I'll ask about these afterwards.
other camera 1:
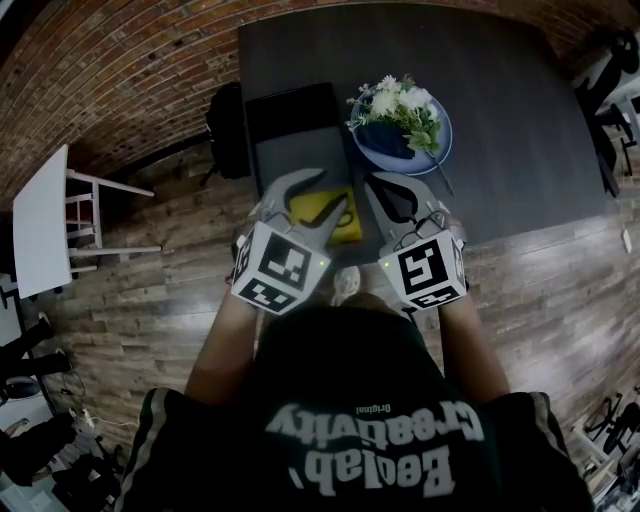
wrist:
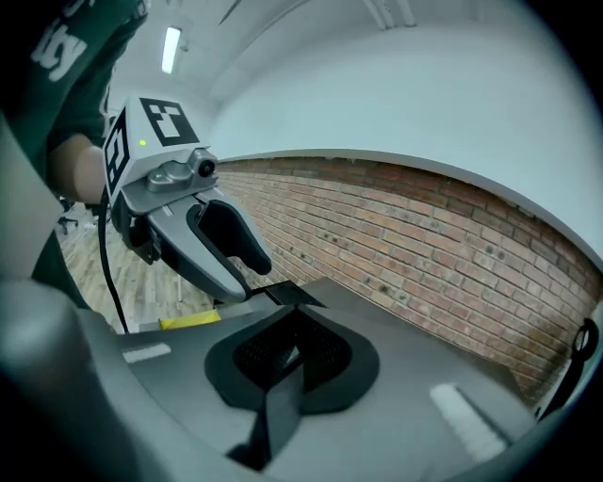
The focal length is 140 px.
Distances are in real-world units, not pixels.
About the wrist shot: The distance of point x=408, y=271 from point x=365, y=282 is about 22 centimetres.
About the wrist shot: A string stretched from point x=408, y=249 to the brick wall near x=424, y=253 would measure 7 centimetres.
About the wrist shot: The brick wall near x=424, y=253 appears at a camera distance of 51 centimetres.
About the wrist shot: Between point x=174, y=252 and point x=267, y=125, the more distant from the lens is point x=267, y=125.
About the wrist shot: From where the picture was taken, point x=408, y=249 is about 56 centimetres away.
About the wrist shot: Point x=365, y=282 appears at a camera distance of 68 centimetres.
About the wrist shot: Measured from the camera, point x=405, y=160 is 50 centimetres away.
